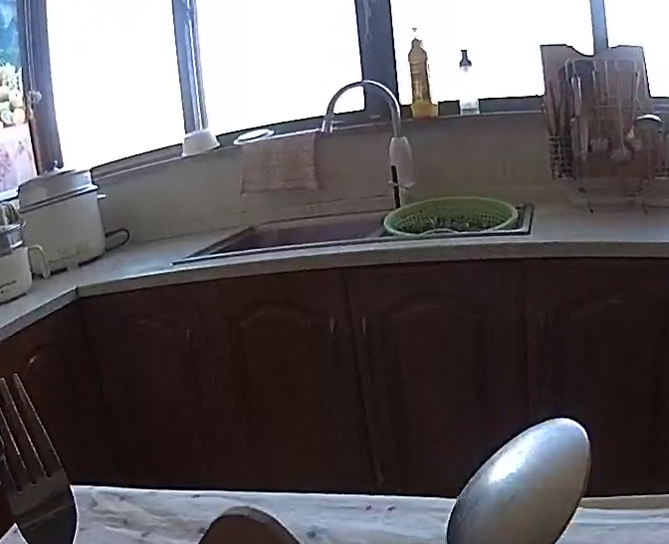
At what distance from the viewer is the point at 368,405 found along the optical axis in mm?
1298

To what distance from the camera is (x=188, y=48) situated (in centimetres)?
202.1

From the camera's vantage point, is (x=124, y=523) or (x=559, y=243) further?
(x=559, y=243)

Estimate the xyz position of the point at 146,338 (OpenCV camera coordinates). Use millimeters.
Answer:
(-455, 141, 1435)

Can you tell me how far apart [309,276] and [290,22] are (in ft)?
3.52

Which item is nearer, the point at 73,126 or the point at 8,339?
the point at 8,339

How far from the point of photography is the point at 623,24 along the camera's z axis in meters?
1.58

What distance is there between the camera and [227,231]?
179.0 cm

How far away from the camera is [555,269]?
1.10 metres

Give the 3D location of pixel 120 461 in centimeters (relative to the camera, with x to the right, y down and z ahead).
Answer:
(-59.7, 48.2, 155.0)

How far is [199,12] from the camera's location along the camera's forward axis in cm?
200.3

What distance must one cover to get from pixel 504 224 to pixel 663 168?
451 mm

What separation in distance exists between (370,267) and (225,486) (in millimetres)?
703

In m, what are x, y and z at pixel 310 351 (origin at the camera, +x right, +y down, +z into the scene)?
(-0.052, 0.168, 1.308)

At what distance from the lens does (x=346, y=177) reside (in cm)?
173.9

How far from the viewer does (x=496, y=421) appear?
3.982 ft

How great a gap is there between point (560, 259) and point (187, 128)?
1448 mm

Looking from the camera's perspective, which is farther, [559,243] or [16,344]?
[16,344]

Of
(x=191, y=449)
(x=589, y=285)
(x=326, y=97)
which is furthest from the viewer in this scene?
(x=326, y=97)

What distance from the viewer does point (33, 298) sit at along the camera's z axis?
1449 millimetres

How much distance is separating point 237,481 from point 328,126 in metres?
0.99

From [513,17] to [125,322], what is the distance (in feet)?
4.47

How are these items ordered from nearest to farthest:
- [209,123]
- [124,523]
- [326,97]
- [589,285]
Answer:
[124,523], [589,285], [326,97], [209,123]
